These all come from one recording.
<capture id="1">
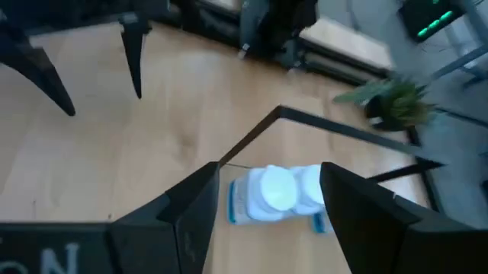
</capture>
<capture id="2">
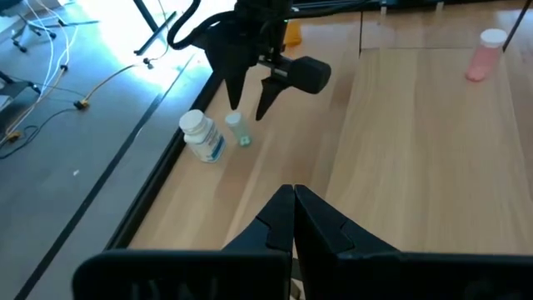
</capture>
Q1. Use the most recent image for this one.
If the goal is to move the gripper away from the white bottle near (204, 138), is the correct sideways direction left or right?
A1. right

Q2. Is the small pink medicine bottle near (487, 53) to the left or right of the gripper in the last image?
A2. right

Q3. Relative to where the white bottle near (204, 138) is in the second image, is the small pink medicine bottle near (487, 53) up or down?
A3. up

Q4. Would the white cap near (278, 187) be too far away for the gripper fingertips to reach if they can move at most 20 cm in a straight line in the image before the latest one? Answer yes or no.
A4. no

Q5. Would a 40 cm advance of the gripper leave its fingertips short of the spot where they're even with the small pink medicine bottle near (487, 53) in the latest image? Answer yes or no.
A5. no

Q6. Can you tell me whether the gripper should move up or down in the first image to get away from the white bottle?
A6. up

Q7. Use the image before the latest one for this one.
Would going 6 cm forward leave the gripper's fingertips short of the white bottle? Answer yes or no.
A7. yes

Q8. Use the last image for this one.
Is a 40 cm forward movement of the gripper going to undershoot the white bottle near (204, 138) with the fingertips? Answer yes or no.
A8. no

